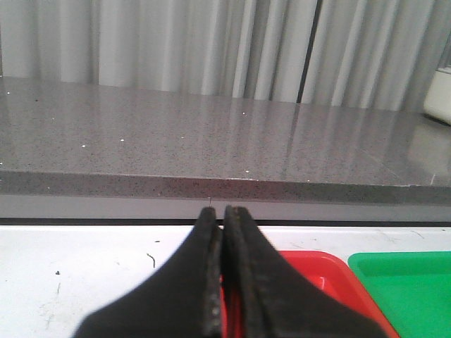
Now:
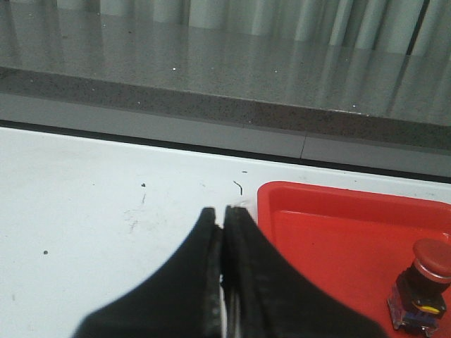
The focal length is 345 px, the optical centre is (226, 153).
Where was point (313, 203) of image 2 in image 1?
hidden
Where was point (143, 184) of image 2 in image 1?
[57, 272]
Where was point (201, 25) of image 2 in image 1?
[112, 83]
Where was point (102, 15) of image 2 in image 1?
[5, 78]
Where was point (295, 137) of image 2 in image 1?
[201, 203]
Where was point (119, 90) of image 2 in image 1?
[27, 178]
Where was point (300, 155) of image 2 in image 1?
hidden
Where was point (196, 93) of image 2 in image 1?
[106, 174]
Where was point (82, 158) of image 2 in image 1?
out of view
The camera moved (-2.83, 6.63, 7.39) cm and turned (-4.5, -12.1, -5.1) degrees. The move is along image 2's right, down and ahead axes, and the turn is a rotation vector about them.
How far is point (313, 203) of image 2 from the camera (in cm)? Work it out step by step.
Same point in image 1: hidden, so can't triangulate
Depth: about 42.5 cm
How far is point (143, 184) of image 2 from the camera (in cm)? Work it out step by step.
Same point in image 1: (57, 272)
Lens distortion: small
Without the rotation = (57, 272) rotated by (4.5, 12.1, 5.1) degrees = (135, 224)
Parallax in y = 224 - 184 = 40 px
Pixels from centre = 224 - 153 = 71 px
Depth = (focal length * move down - pixels from centre * move ahead) / parallax = (345 * 6.63 - 71 * 7.39) / 40 = (2287.35 - 524.69) / 40 = 1762.66 / 40 = 44.1 cm
